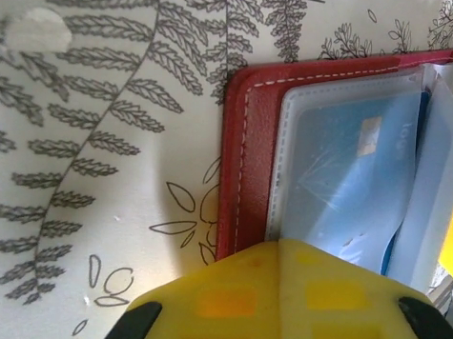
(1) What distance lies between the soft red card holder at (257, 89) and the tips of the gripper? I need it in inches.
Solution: 1.8
